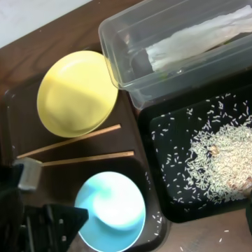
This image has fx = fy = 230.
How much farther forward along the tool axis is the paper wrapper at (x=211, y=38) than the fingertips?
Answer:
Estimated 35.2 centimetres.
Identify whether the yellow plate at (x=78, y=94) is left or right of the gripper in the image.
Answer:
Left, as far as I can tell.
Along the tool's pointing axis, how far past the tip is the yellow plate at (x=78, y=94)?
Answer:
38.9 centimetres.
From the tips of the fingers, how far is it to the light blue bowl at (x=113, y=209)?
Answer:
Around 31.5 centimetres to the light blue bowl at (x=113, y=209).
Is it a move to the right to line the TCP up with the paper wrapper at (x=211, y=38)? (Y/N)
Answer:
Y
